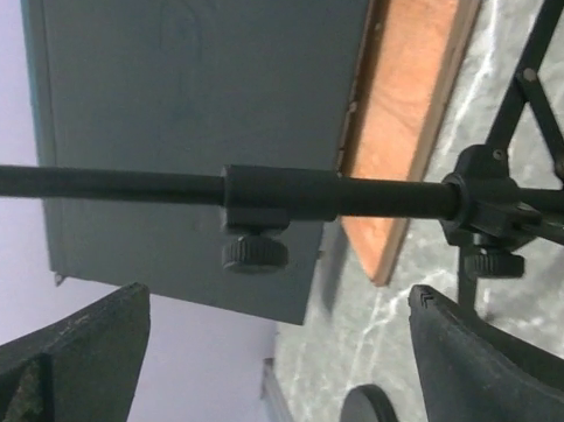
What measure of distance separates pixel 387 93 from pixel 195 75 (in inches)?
6.49

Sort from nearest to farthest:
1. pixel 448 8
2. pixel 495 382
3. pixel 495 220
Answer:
1. pixel 495 382
2. pixel 495 220
3. pixel 448 8

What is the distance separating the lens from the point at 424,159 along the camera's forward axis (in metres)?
0.350

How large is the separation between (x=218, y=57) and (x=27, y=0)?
169 mm

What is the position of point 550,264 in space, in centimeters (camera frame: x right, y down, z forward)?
(12.7, 2.5, 23.4)

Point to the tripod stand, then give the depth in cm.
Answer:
(319, 195), 17.5 cm

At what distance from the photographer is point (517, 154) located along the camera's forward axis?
0.261 metres

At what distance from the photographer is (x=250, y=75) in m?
0.434

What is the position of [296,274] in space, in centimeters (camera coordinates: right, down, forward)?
(1.5, 6.5, 51.6)

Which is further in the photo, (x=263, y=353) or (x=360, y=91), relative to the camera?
(x=263, y=353)

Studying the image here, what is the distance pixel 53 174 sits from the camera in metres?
0.164

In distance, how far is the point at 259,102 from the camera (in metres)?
0.443

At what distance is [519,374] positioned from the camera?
0.255 ft

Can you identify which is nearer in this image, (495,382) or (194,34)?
(495,382)

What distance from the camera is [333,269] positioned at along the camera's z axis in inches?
21.37

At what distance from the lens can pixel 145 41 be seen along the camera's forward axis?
0.436 metres

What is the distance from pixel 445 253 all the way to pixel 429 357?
21.5cm

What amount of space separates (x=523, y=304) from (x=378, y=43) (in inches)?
9.83
